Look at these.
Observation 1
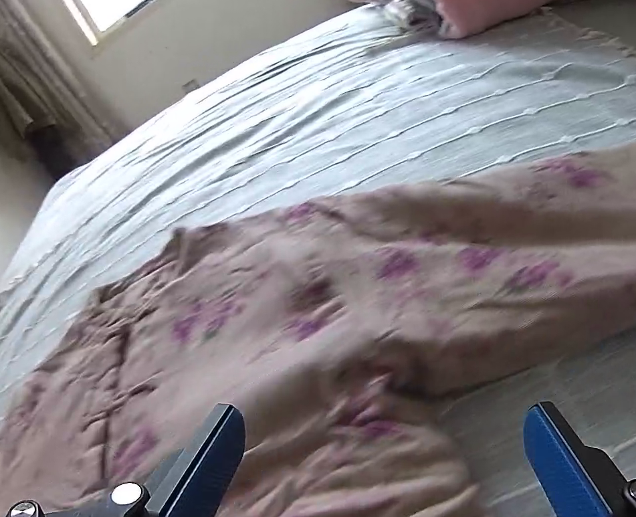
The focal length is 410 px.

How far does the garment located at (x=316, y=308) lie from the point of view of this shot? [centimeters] 29.1
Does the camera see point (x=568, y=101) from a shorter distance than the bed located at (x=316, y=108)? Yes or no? Yes.
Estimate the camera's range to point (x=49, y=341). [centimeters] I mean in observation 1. 58.5
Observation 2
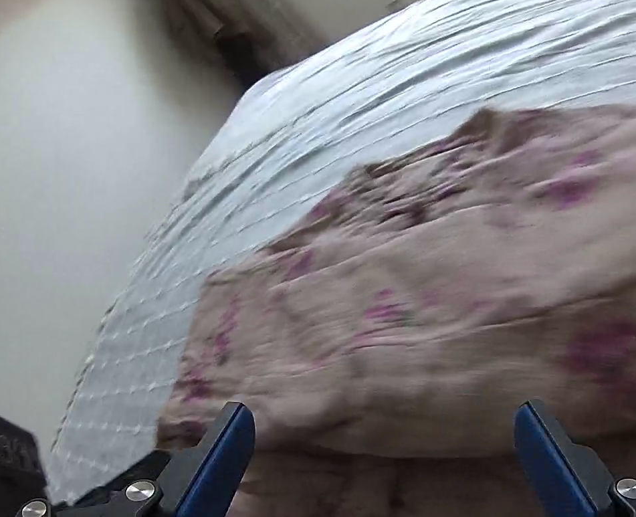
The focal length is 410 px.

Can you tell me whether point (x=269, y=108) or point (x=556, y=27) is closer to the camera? point (x=556, y=27)
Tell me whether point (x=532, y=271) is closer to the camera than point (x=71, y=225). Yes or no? Yes.
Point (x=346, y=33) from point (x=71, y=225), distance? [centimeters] 182.7
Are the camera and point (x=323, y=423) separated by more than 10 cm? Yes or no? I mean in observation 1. Yes.
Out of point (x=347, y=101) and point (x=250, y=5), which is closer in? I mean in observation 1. point (x=347, y=101)
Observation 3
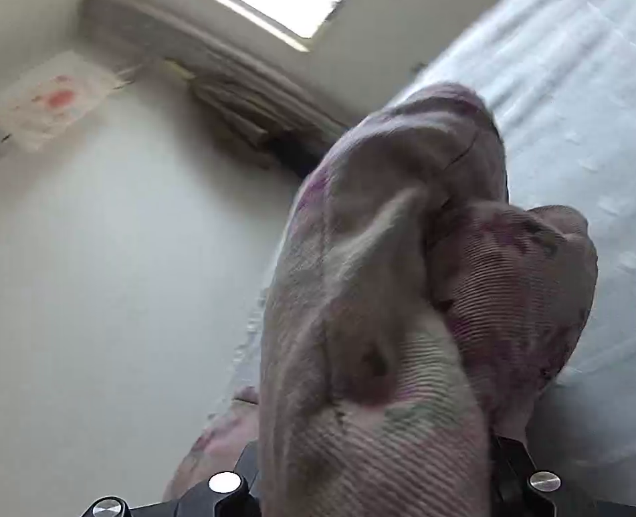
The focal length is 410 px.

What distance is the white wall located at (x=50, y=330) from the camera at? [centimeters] 145.8
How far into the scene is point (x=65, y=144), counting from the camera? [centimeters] 190.5
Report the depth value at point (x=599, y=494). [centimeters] 15.9
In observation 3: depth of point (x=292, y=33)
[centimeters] 237.1
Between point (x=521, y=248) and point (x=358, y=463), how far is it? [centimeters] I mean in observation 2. 16.0
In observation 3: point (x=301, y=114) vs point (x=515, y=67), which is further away point (x=301, y=114)
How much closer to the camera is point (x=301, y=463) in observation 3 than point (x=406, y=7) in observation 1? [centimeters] 62.9
